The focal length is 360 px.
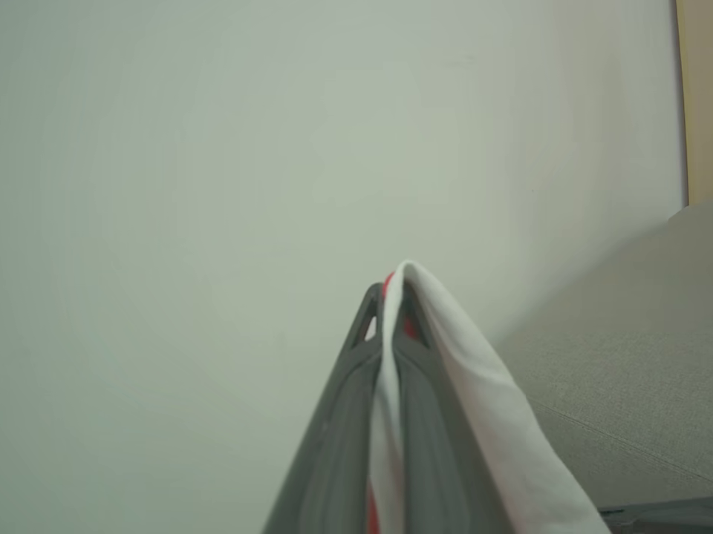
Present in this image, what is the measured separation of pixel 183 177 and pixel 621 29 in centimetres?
116.6

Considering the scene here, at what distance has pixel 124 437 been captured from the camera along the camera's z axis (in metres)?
0.49

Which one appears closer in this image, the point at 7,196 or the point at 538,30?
the point at 7,196

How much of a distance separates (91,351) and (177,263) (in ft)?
0.49

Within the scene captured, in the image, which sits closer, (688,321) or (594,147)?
(688,321)

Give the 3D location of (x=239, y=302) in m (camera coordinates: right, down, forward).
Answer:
(-0.172, 0.053, 0.546)

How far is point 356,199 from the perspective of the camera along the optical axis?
621 millimetres

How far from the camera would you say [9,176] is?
0.41 meters

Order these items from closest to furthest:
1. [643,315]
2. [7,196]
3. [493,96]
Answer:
[7,196]
[643,315]
[493,96]

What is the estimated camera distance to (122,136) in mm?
460

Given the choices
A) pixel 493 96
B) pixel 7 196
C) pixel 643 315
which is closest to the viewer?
pixel 7 196

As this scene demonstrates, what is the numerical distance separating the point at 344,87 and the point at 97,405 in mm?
581

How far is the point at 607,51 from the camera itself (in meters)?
0.89

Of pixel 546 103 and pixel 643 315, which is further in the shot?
pixel 546 103

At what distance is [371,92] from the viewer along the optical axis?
616 mm

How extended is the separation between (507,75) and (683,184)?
0.79 m

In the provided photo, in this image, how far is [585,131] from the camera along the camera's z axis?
881mm

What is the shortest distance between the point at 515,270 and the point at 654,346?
1.200 feet

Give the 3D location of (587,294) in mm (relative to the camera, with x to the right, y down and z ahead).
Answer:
(456, 54, 670)

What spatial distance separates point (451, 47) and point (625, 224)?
763mm

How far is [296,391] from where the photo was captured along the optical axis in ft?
1.96

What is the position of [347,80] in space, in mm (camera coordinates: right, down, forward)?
(-12, -304, 594)

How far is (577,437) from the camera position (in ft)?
1.42
